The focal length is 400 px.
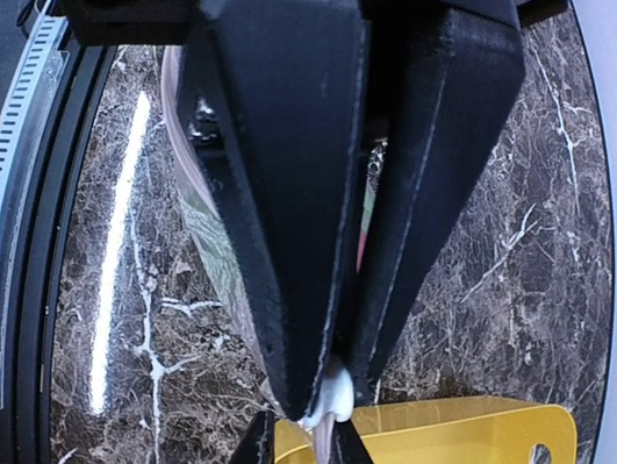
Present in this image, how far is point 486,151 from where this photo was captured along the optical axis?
0.061 meters

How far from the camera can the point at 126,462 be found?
1.070 feet

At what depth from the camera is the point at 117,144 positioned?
0.374 metres

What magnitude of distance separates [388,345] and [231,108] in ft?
0.172

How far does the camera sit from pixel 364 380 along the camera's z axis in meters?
0.076

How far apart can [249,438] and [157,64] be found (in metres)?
0.420

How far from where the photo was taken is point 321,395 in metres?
0.076

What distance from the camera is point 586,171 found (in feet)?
1.595

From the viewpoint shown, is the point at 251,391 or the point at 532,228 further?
the point at 532,228

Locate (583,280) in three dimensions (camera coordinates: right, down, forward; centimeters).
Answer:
(37.9, 6.8, 45.6)

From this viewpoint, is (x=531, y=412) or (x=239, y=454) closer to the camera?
(x=239, y=454)

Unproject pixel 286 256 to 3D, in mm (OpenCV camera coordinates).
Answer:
(-3, 3, 56)

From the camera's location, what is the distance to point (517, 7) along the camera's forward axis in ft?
0.238

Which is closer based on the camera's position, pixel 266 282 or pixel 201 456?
pixel 266 282

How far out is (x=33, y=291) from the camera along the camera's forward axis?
1.094 ft

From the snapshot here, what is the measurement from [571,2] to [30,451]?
42.40 inches

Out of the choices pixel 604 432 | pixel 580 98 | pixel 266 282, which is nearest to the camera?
pixel 266 282

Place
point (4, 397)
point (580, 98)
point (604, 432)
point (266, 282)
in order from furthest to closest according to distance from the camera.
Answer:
1. point (580, 98)
2. point (604, 432)
3. point (4, 397)
4. point (266, 282)

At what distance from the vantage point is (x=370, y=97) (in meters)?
0.071

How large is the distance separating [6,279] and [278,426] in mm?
312

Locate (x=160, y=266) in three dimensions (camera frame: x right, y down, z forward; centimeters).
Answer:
(-14.2, 3.4, 36.5)

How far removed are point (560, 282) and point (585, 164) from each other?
187mm

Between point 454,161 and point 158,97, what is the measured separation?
1.314ft
